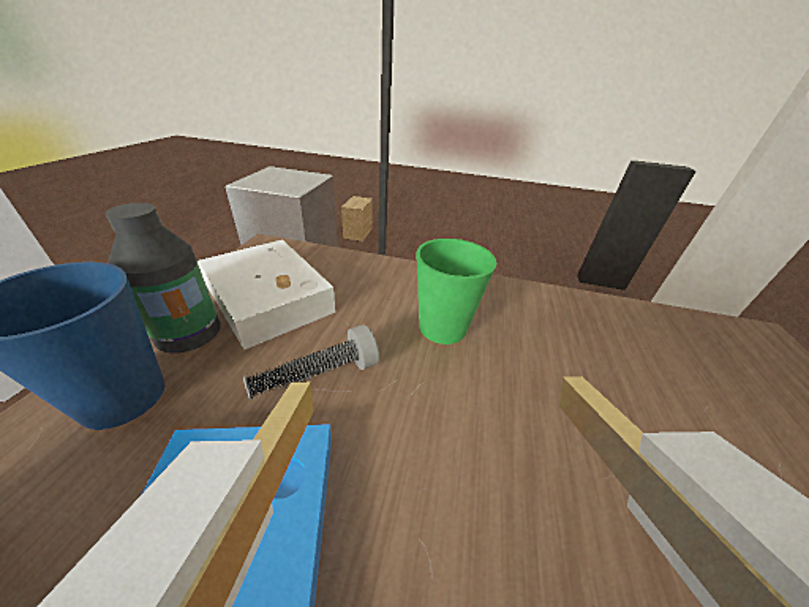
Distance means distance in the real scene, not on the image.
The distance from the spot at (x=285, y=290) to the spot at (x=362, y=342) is 11.0 centimeters.
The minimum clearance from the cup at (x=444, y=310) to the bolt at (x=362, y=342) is 5.8 centimeters.
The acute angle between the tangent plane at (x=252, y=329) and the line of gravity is 0 degrees.
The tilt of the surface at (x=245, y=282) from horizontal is 0 degrees.
